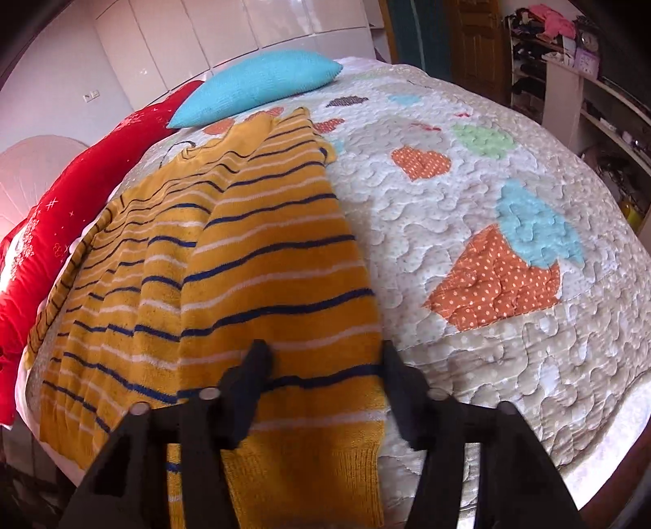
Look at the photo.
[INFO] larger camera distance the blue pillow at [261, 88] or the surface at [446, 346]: The blue pillow at [261, 88].
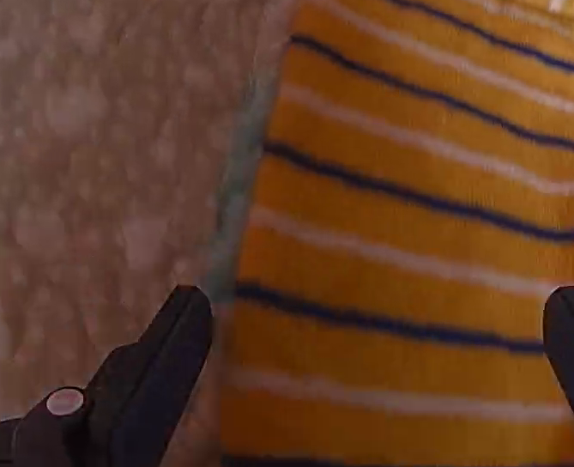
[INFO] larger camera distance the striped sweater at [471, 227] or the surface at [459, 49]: The surface at [459, 49].
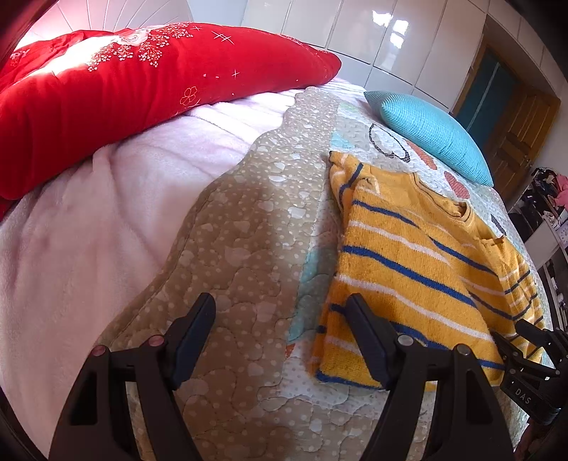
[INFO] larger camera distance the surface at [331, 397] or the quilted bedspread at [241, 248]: The quilted bedspread at [241, 248].
